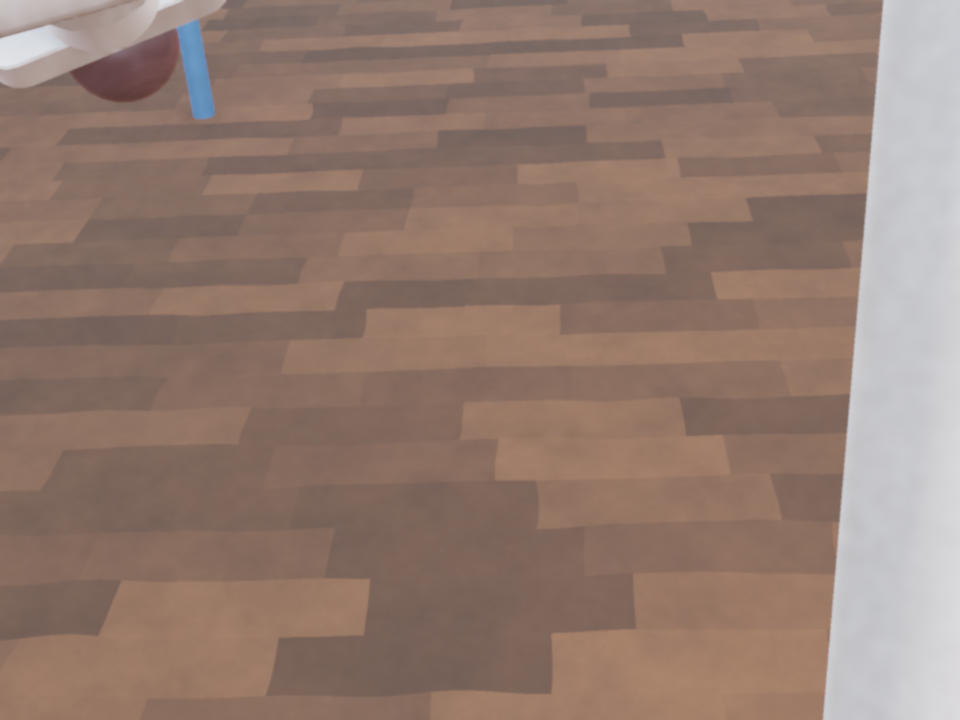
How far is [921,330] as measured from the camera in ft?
1.148

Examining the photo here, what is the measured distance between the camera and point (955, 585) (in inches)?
15.05

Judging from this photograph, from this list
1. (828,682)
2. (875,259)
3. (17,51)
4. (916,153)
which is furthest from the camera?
(17,51)

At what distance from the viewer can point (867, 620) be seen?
1.359 ft

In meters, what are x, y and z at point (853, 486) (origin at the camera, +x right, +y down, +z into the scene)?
(0.117, 0.040, 0.404)

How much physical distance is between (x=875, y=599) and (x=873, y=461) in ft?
0.164

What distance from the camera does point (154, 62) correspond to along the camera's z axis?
0.726 metres

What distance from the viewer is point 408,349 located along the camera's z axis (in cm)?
115.6

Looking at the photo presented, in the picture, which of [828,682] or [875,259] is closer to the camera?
[875,259]

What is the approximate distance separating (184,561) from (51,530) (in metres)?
0.117

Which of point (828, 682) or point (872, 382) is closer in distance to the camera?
point (872, 382)

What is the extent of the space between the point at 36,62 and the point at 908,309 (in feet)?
1.532

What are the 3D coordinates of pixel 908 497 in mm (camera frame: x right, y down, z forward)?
(125, 40, 378)

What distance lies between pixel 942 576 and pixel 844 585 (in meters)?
0.047

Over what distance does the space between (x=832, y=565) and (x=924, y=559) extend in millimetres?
520

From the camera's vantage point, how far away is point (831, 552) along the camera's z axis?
89.7 centimetres

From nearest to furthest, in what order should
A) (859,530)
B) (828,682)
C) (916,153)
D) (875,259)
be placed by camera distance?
(916,153), (875,259), (859,530), (828,682)

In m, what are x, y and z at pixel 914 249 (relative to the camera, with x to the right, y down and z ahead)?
(0.115, -0.029, 0.343)

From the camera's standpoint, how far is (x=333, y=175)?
1486 millimetres

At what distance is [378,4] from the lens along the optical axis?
6.664 feet

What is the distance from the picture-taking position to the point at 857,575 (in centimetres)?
41.2

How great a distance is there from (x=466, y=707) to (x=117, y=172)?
95.2cm
